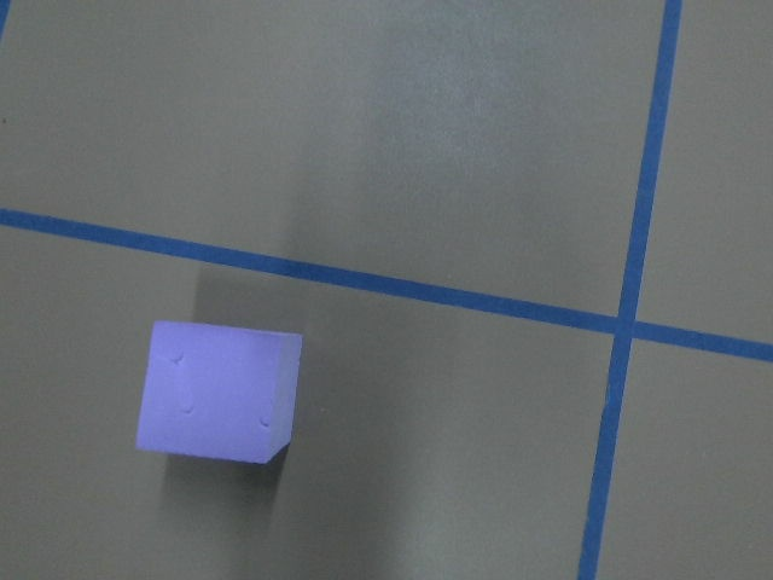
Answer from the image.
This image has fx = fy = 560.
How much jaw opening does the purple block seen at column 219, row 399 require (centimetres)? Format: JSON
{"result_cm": 7.6}
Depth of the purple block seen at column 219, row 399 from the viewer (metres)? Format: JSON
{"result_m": 0.254}
